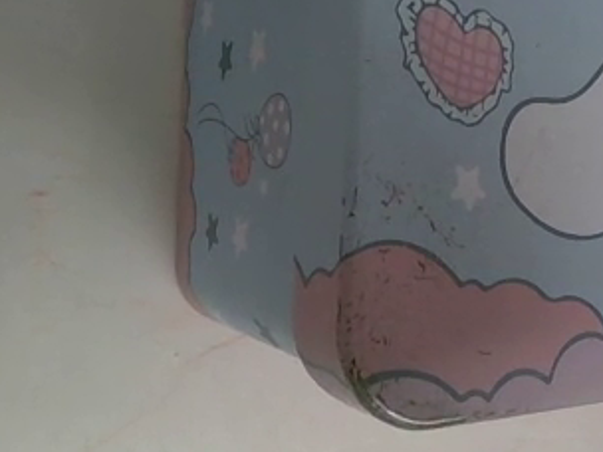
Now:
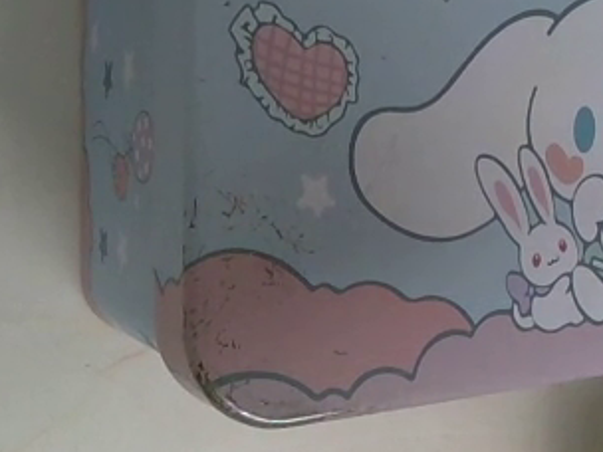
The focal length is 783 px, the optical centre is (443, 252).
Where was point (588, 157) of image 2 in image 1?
out of view
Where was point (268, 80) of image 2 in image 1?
[430, 64]
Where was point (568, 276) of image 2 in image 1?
out of view
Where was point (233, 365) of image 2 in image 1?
[383, 363]
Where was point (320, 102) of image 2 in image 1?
[476, 89]
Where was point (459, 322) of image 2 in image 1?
[594, 324]
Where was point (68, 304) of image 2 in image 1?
[161, 291]
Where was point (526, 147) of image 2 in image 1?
out of view
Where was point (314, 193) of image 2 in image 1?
[467, 184]
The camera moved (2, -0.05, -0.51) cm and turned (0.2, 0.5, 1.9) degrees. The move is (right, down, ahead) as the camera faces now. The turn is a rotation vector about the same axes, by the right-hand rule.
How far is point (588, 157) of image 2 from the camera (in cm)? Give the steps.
In image 1: out of view, so can't triangulate
Depth ≈ 14.3 cm
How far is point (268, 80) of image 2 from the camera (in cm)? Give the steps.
In image 1: (430, 64)
Lens distortion: small
Corrected for the turn = (430, 64) rotated by (-0.2, -0.5, -1.9) degrees = (417, 67)
Disparity in x = 417 - 268 = 149 px
Pixels from centre = 417 - 443 = -26 px
Depth = (focal length × move right - pixels from centre × move ahead) / disparity = (783 × 2 - (-26) × (-0.51)) / 149 = (1566 - 13.26) / 149 = 1552.74 / 149 = 10.4 cm
